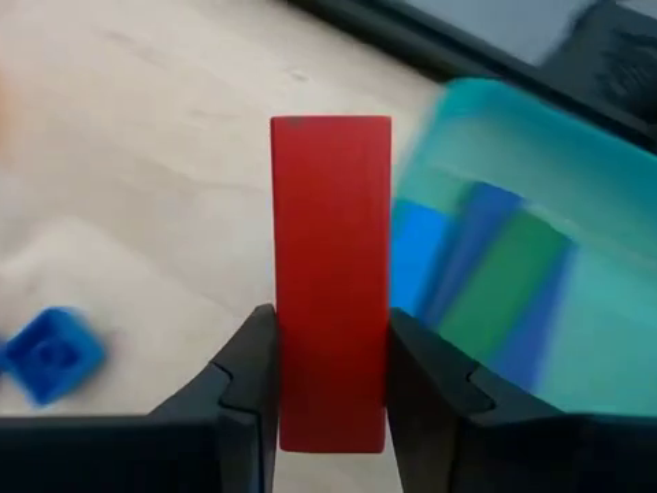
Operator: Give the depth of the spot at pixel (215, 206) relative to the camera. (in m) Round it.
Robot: Approximately 0.22 meters
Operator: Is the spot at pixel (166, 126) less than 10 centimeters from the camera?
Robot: Nope
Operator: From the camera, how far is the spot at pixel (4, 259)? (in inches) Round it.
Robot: Approximately 8 inches
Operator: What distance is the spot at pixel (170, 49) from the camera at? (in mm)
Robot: Approximately 236 millimeters
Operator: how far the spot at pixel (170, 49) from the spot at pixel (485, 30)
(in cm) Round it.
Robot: Approximately 17 centimeters
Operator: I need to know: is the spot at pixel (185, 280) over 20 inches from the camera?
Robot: Nope
